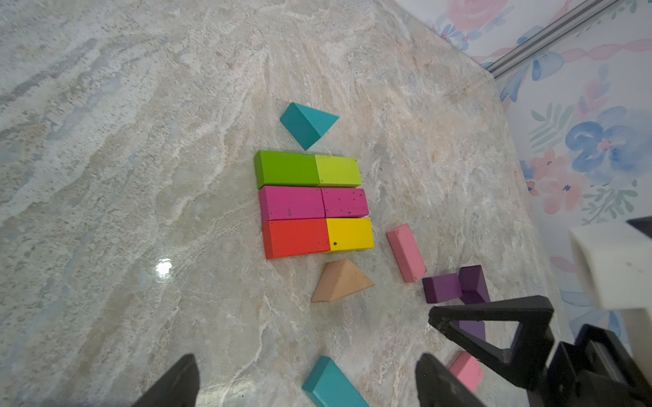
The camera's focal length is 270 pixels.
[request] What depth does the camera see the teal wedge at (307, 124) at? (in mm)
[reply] 266 mm
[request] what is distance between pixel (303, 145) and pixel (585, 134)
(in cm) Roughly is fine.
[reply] 70 cm
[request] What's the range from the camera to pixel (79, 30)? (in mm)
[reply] 190 mm
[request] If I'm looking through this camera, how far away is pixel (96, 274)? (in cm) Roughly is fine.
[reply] 16 cm
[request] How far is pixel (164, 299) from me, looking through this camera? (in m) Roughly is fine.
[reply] 0.18 m
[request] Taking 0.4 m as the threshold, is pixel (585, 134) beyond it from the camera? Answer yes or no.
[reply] Yes
